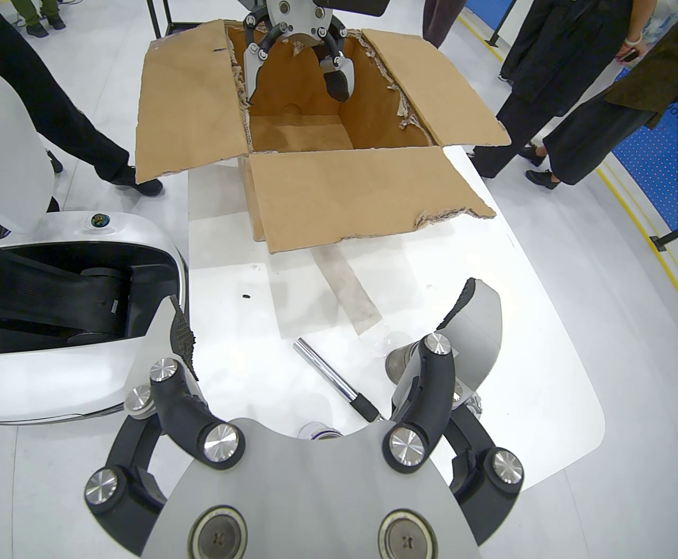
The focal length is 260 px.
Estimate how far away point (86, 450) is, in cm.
72.5
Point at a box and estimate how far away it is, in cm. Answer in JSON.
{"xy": [328, 169], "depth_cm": 24.8}
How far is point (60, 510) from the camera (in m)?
0.648
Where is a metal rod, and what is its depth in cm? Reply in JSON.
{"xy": [304, 350], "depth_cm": 32.9}
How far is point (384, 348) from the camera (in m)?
0.357
